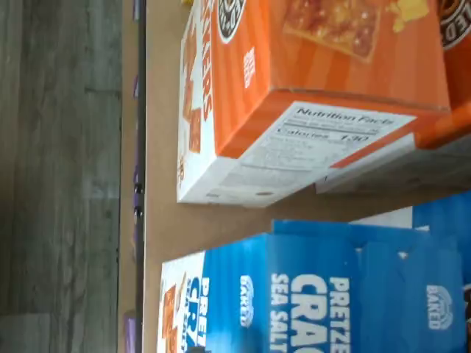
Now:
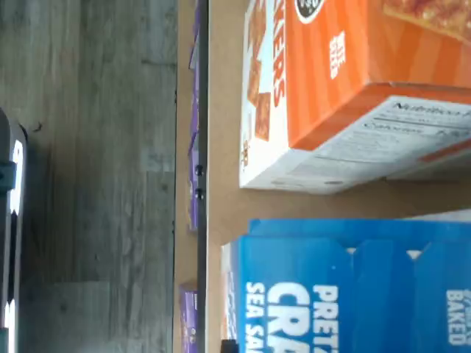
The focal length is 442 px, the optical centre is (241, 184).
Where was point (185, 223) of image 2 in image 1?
[130, 250]
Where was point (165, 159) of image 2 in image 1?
[110, 186]
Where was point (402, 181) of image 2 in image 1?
[330, 194]
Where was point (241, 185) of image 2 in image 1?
[178, 200]
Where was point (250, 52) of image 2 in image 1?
[185, 74]
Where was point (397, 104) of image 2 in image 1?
[300, 110]
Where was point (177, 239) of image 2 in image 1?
[122, 267]
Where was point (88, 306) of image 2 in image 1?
[26, 341]
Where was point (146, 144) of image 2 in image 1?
[90, 171]
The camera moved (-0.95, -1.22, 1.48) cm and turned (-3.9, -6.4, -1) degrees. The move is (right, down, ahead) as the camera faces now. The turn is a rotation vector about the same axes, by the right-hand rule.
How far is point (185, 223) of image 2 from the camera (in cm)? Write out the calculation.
Match in image 1: (130, 250)
Lens distortion: small
Corrected for the turn = (130, 250) rotated by (3.9, 6.4, 1) degrees = (181, 217)
Parallax in y = 217 - 223 = -6 px, too small to triangulate
Depth by eye ≈ 96.5 cm
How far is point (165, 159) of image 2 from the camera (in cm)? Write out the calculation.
Match in image 1: (110, 186)
Lens distortion: small
Corrected for the turn = (110, 186) rotated by (3.9, 6.4, 1) degrees = (162, 154)
Parallax in y = 154 - 159 = -5 px, too small to triangulate
Depth by eye ≈ 105.5 cm
